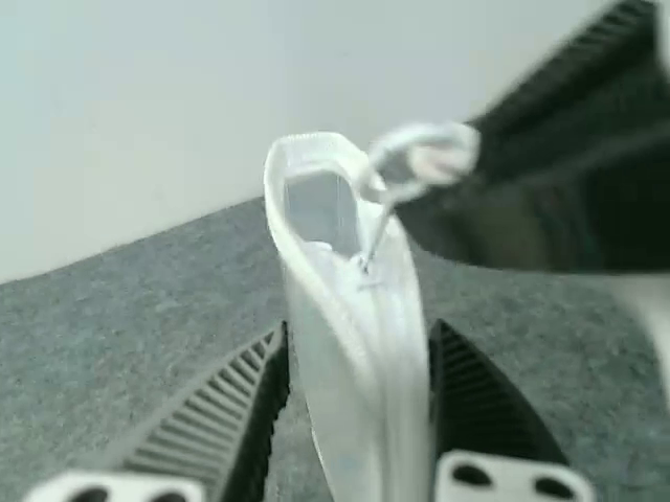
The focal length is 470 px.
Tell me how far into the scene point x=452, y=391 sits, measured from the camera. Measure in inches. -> About 4 in.
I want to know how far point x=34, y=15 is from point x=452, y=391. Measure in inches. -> The distance is about 20 in.
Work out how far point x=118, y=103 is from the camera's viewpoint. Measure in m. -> 0.51 m, roughly.
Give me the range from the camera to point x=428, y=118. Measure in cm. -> Estimated at 67 cm.
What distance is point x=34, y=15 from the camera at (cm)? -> Its depth is about 43 cm.
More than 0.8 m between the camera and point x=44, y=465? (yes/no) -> no
